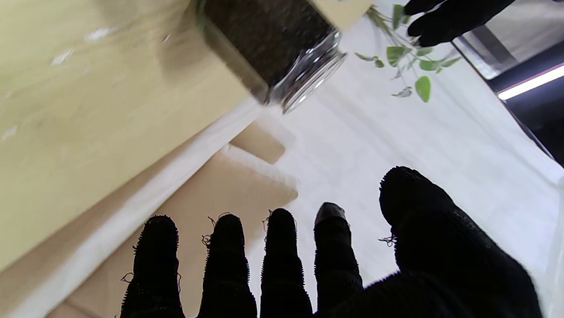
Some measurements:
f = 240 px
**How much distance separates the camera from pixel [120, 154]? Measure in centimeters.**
Approx. 38.4 cm.

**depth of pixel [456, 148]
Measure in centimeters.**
Approx. 85.1 cm.

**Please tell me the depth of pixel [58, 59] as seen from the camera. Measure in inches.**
Approx. 7.2 in.

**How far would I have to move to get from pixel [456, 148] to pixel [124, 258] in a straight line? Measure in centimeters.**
Approx. 101.6 cm.

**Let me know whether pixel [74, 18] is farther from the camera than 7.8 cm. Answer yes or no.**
Yes.

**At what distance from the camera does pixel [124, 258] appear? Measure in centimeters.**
Approx. 45.9 cm.

